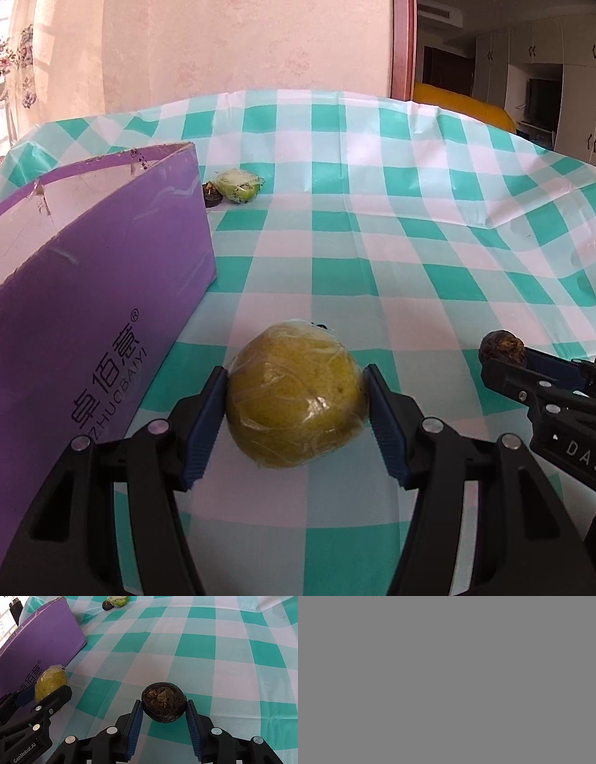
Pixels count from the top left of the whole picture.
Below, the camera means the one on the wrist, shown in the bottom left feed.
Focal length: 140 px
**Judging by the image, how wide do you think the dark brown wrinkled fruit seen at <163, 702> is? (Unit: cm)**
About 3.7 cm.

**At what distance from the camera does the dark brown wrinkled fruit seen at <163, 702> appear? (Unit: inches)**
Roughly 4.2 in from the viewpoint.

